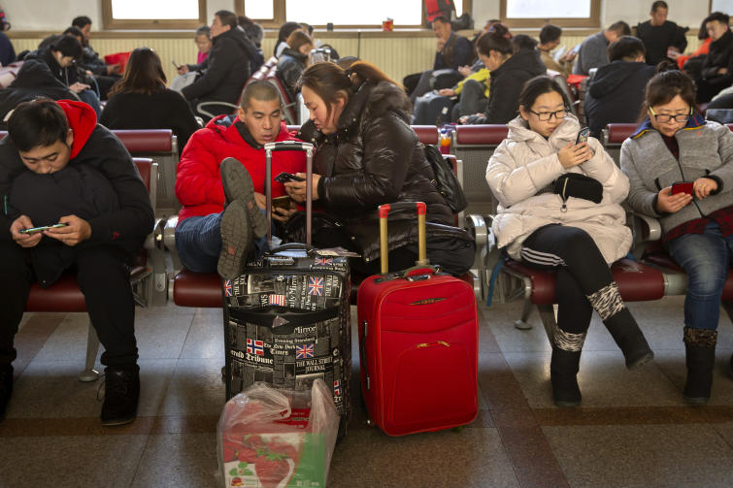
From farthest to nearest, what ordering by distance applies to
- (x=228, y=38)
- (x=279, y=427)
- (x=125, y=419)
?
(x=228, y=38), (x=125, y=419), (x=279, y=427)

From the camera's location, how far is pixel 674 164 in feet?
9.33

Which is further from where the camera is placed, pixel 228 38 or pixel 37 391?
pixel 228 38

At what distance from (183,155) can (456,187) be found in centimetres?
101

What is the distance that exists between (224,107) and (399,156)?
3676 millimetres

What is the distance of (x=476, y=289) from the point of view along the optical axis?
257cm

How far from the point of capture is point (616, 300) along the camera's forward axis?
246 centimetres

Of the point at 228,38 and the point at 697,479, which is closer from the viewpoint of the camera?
the point at 697,479

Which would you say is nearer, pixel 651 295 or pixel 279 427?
pixel 279 427

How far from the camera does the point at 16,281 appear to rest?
8.07ft

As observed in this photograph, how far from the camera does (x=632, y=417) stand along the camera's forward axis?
249 cm

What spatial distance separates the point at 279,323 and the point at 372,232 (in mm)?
538

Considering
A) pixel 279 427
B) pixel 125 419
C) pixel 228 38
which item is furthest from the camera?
pixel 228 38

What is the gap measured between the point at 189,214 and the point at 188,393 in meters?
0.62

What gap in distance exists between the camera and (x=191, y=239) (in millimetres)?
2541

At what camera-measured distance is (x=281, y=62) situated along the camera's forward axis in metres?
5.49

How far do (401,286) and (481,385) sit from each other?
2.32 ft

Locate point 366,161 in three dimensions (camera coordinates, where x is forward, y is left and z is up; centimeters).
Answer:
(258, 0, 28)

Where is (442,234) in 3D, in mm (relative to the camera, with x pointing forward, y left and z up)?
(2551, -251, 32)

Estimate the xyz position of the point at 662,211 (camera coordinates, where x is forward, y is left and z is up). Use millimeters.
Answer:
(2741, -1057, 115)

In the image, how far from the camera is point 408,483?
2.12 metres

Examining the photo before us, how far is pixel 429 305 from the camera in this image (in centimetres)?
224

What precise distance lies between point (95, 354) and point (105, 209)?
0.56m
